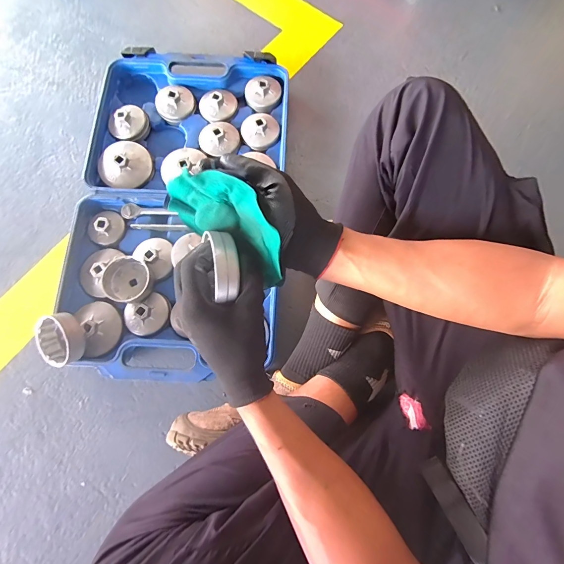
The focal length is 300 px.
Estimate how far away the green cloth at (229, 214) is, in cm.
30.6
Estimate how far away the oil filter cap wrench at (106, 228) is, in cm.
56.7
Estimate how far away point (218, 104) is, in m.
0.619
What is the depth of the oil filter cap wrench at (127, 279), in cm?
53.1
